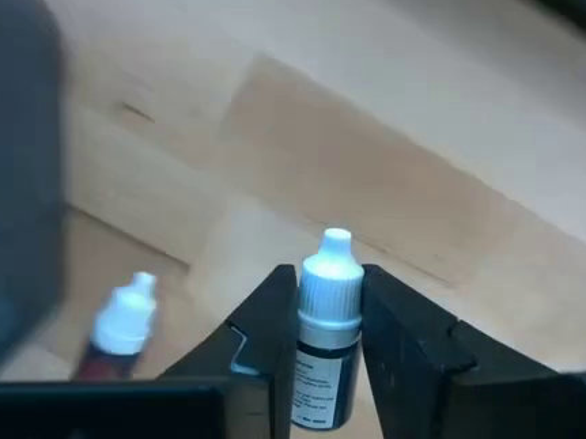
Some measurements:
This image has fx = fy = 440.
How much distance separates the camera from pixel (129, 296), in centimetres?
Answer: 15.3 cm.
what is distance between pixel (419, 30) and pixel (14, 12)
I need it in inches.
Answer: 5.0 in.
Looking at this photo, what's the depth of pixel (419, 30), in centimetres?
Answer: 13.5 cm.
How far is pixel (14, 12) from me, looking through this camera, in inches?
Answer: 5.4 in.
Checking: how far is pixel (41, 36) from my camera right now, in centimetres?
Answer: 14.0 cm.
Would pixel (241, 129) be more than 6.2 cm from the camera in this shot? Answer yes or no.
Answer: Yes.
